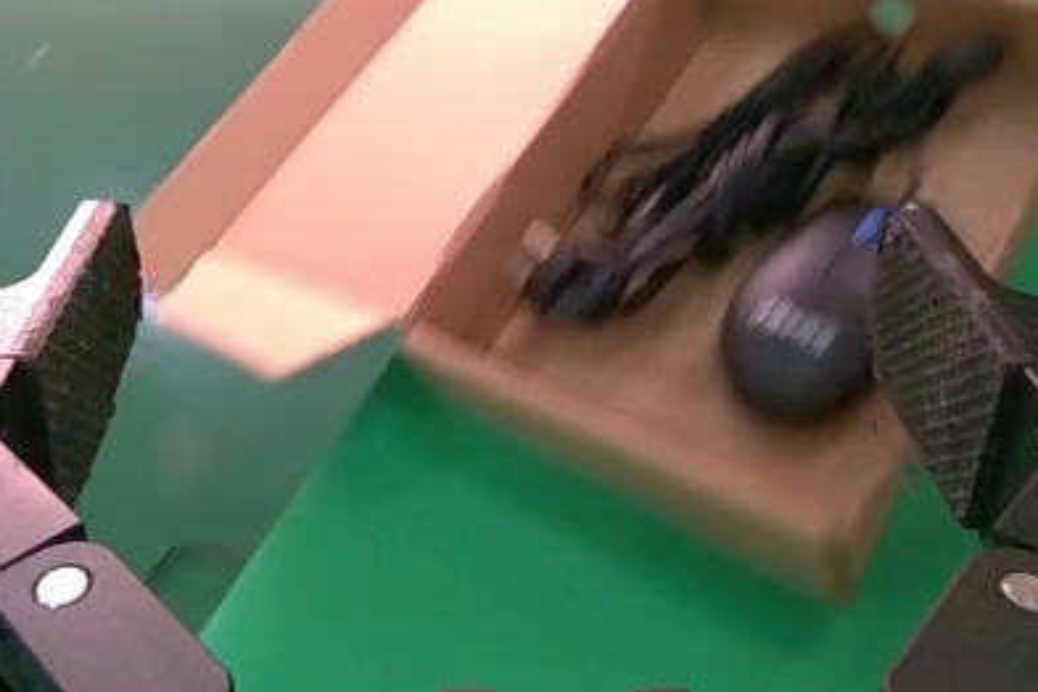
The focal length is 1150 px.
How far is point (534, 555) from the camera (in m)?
0.424
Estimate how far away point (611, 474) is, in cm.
41.8
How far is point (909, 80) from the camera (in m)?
0.466
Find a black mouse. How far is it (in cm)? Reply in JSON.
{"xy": [793, 331], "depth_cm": 40.8}
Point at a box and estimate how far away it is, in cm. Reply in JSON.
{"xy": [537, 27], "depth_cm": 56.7}
